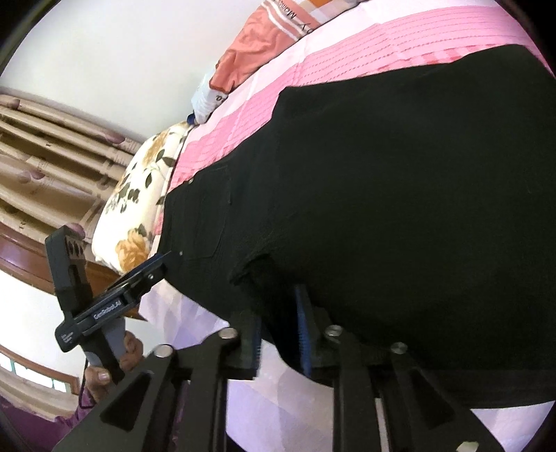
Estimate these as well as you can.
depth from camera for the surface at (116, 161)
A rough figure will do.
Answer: 848 mm
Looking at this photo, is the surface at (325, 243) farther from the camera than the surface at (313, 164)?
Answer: nope
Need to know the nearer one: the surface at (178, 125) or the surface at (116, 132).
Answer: the surface at (178, 125)
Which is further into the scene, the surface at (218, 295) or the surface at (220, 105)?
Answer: the surface at (220, 105)
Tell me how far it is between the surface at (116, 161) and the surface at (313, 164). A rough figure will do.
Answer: 1175 mm
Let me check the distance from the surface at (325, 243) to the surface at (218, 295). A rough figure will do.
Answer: 124 mm
